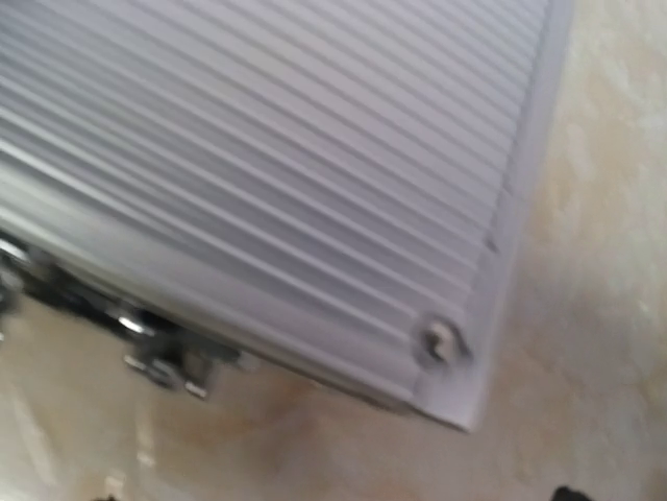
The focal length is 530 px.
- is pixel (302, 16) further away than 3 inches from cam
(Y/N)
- Y
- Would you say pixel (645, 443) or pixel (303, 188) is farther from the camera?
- pixel (645, 443)
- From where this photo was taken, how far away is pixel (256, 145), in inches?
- 3.7 inches
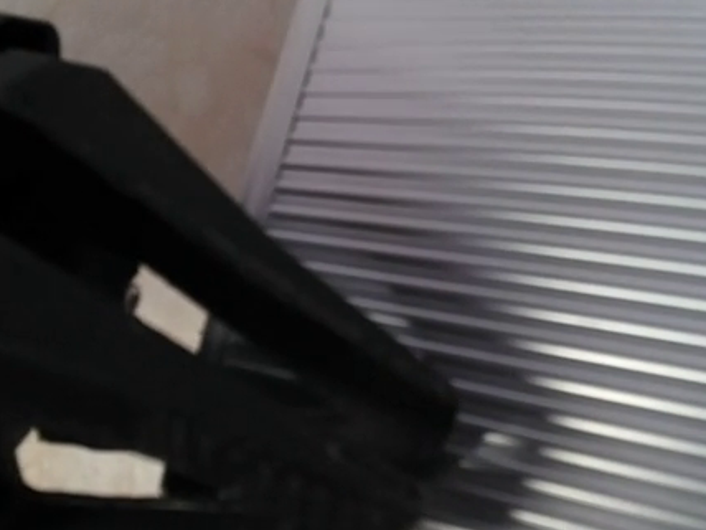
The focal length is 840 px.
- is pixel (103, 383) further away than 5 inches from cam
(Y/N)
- N
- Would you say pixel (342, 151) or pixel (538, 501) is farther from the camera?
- pixel (342, 151)
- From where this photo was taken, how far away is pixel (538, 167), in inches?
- 5.1 inches
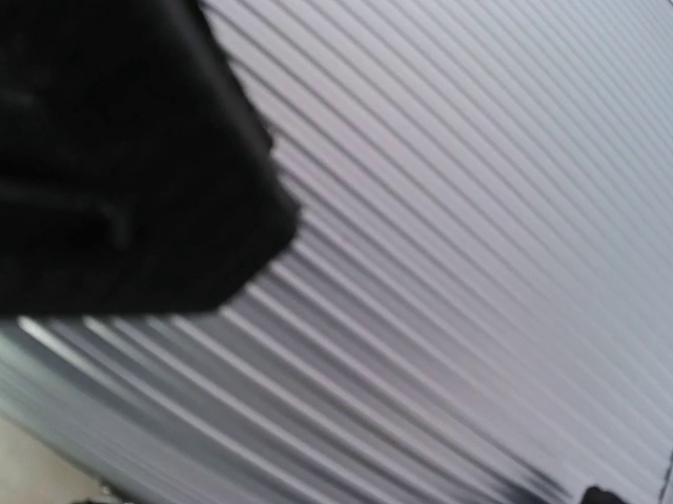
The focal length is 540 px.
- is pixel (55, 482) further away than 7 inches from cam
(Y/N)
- N
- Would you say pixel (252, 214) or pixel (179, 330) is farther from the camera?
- pixel (179, 330)
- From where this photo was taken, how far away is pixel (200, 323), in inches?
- 4.8 inches
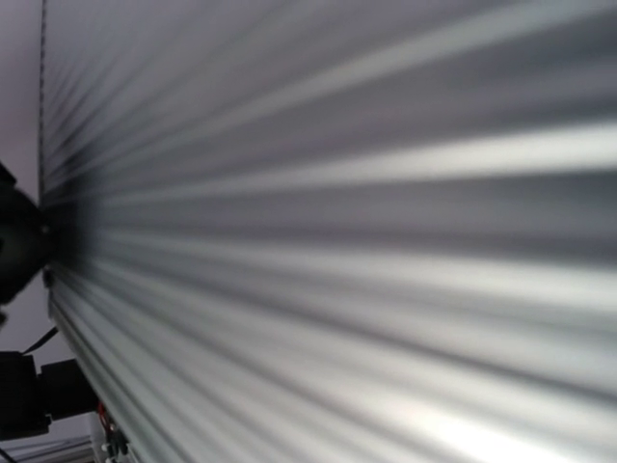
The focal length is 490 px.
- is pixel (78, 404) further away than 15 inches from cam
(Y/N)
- Y
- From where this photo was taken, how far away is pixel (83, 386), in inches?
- 20.1 inches
